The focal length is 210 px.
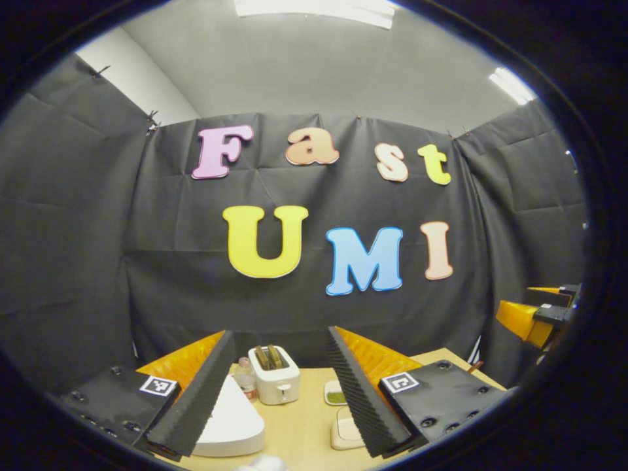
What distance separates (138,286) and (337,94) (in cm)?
233.3

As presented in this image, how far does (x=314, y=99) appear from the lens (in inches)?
68.21

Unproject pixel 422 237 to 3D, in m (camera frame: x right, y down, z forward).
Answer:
(0.371, 0.007, 0.639)

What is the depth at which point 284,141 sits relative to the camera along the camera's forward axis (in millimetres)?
649

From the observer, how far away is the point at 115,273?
0.49 metres

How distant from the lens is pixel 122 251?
21.25 inches

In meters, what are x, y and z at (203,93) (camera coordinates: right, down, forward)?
(-1.141, -1.864, 1.582)

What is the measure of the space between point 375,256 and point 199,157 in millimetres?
708

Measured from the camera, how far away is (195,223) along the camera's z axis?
1.931 feet

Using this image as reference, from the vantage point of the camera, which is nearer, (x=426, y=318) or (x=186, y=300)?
(x=186, y=300)

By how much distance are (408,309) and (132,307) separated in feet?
3.31

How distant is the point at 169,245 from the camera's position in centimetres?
56.9

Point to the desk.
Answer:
[311, 432]

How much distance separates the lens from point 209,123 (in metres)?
0.64

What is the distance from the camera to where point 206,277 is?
0.58 metres

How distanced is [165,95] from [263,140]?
186.3 cm

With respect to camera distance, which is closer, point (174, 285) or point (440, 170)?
point (174, 285)
